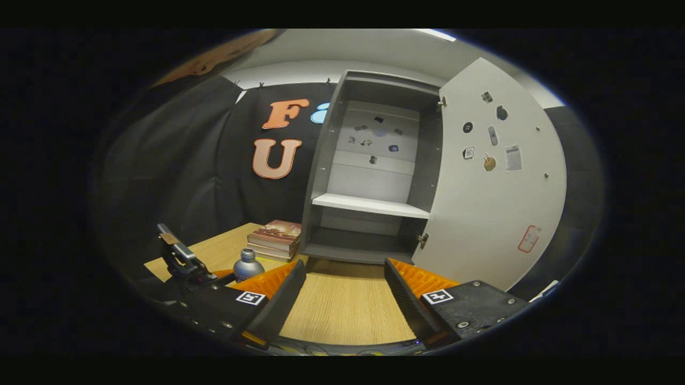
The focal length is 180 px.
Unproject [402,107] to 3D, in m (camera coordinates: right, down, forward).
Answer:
(0.304, -0.519, 0.723)

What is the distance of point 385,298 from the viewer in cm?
44.9

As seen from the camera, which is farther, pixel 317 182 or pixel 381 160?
pixel 381 160

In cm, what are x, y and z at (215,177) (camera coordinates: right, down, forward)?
(-85.0, -14.5, 89.6)

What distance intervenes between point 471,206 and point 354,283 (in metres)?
0.462

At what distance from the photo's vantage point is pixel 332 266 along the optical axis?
2.042ft

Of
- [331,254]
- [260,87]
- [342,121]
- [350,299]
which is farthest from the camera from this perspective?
[260,87]

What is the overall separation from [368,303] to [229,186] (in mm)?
1059

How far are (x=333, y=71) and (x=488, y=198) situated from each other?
1377mm

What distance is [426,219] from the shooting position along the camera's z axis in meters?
0.532

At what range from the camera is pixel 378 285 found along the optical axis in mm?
524

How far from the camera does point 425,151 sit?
63.6 centimetres

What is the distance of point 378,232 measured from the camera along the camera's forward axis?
0.849 metres

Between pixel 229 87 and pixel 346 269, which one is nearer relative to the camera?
pixel 346 269

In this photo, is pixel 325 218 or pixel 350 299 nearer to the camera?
pixel 350 299

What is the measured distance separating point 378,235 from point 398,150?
0.486 m

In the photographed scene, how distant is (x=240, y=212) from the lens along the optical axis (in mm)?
992

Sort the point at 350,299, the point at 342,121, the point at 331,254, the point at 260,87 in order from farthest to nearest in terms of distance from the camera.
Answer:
the point at 260,87
the point at 342,121
the point at 331,254
the point at 350,299

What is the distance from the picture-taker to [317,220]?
0.703m

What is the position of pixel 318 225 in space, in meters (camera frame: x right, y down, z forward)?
(-0.116, 0.149, 0.766)

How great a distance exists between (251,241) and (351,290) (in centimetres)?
44.0

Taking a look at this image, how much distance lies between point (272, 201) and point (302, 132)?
51.3 cm

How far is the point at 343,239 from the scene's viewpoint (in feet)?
2.358
